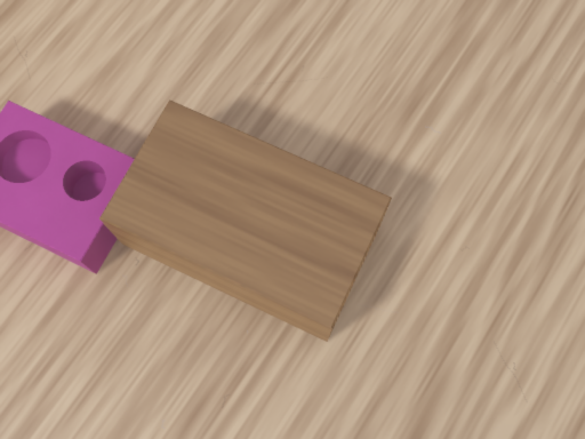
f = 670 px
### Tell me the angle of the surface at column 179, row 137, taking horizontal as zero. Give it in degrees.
0 deg.

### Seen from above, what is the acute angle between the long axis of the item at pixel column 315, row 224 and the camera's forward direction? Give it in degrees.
64 deg.

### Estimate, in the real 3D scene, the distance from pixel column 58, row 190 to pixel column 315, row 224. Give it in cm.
14 cm.

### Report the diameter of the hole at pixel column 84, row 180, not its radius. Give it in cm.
2 cm.

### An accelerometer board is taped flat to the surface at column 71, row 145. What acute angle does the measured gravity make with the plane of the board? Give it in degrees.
90 deg.

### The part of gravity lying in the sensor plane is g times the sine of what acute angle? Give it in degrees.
18 deg.

